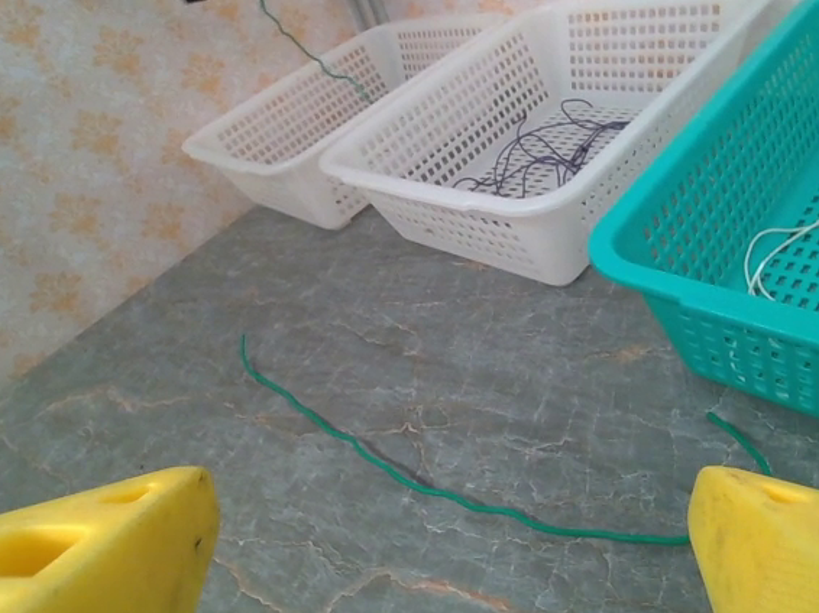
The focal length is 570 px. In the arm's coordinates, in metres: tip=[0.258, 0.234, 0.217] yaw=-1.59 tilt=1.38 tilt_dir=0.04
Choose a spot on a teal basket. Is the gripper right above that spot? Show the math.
Teal basket: pixel (803, 133)
Going straight down, the gripper lands: below the image
Gap right in the image ≈ 0.223 m
Gap up in the image ≈ 0.345 m
Image right, in the arm's axes = (cos(yaw), sin(yaw)) = (cos(-1.59), sin(-1.59)) = (-0.019, -1.000)
Image up, in the arm's axes = (-sin(yaw), cos(yaw)) = (1.000, -0.019)
Move = gap right × image right + gap up × image up = 0.223 × (-0.019, -1.000) + 0.345 × (1.000, -0.019) = (0.341, -0.230) m
Goal = tip + move = (0.258, 0.234) + (0.341, -0.230) = (0.599, 0.004) m
Distance to move = √(0.341² + (-0.230)²) = 0.411 m
Lined up (within 0.02 m)? 0.411 ≥ 0.02, so no
